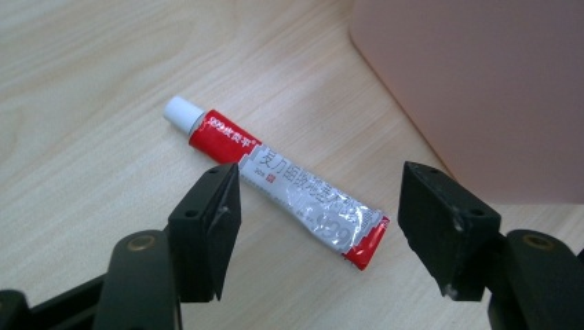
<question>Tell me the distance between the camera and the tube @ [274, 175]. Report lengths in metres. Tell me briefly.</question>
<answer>Roughly 0.146 m.</answer>
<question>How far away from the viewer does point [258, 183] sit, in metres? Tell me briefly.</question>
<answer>0.146 m, roughly.</answer>
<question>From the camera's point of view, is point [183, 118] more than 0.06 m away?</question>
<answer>yes</answer>
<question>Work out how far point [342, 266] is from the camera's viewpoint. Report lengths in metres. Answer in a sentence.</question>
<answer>I'd estimate 0.163 m.</answer>
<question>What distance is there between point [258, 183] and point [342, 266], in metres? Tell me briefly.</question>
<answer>Roughly 0.066 m in a straight line.</answer>
